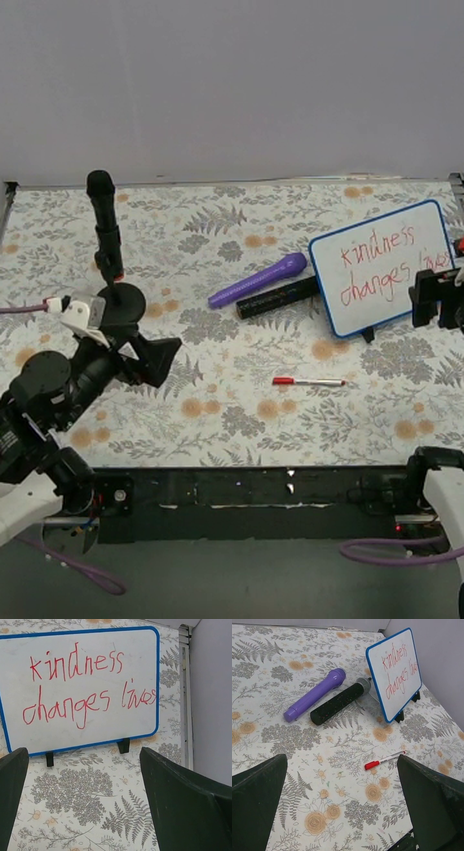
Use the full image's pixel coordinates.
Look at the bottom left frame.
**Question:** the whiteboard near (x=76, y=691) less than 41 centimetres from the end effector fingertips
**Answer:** Yes.

